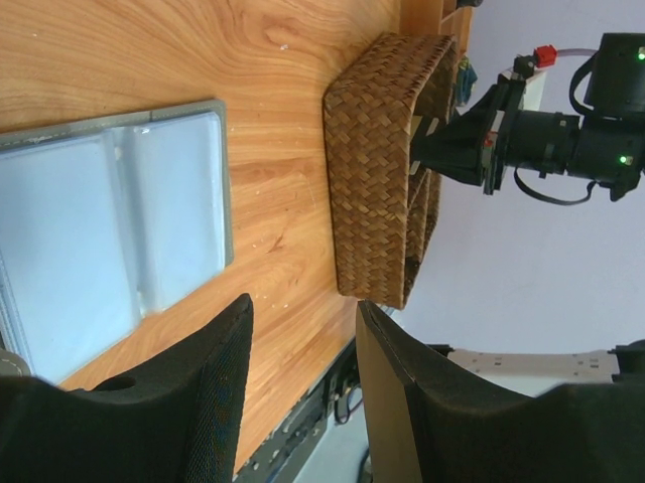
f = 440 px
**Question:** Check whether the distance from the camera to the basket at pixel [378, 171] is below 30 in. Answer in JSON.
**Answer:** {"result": true}

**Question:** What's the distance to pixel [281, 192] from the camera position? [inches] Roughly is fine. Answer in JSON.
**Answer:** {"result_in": 14}

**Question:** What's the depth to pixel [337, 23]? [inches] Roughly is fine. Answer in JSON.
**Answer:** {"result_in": 15}

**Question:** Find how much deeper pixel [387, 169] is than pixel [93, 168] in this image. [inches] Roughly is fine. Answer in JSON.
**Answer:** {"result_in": 9}

